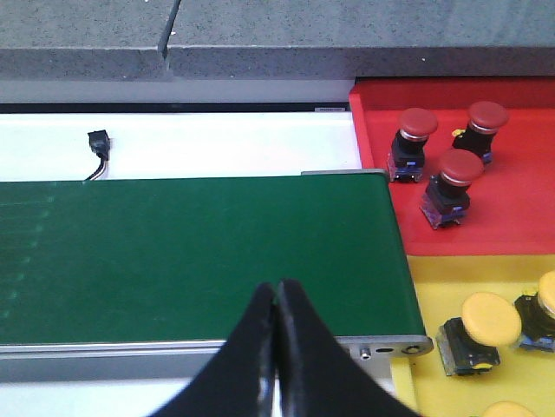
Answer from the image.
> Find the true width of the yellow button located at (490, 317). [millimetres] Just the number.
36
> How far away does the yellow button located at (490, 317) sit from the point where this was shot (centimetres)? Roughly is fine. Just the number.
29
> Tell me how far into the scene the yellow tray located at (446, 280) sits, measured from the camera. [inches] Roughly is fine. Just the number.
15
